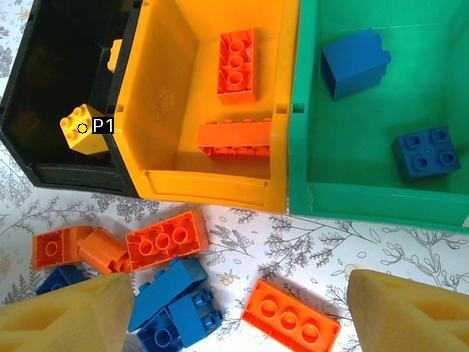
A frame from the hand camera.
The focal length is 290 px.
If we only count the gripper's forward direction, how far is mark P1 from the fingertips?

0.179m.

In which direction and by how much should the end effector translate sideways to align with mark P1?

0.137m left.

